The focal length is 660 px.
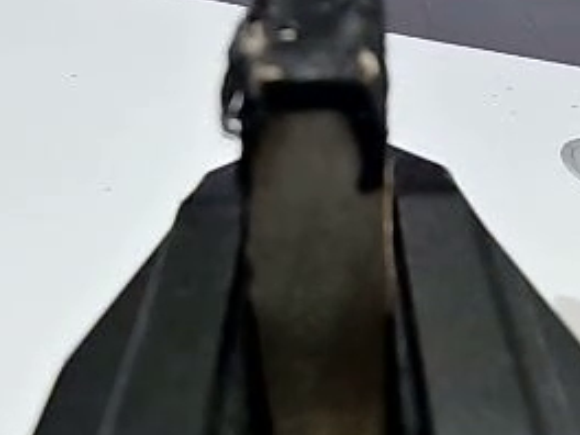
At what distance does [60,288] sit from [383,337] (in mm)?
169

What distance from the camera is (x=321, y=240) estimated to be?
63mm

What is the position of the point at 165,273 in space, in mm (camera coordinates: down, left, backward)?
(5, 12, -70)

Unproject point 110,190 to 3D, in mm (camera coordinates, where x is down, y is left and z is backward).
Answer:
(-11, 66, -257)

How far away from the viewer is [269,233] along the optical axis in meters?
0.063

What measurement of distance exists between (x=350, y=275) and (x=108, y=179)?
0.697 feet

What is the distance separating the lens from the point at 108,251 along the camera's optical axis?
23.0 centimetres

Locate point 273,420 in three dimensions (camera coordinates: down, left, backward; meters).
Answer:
(0.021, 0.001, -0.073)

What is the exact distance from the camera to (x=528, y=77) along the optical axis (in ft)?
1.287

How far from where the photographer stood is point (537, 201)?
0.940 feet

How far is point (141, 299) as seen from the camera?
0.069 meters

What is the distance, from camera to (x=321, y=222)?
0.062 metres

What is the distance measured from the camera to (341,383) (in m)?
0.070

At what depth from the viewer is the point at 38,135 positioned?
280mm
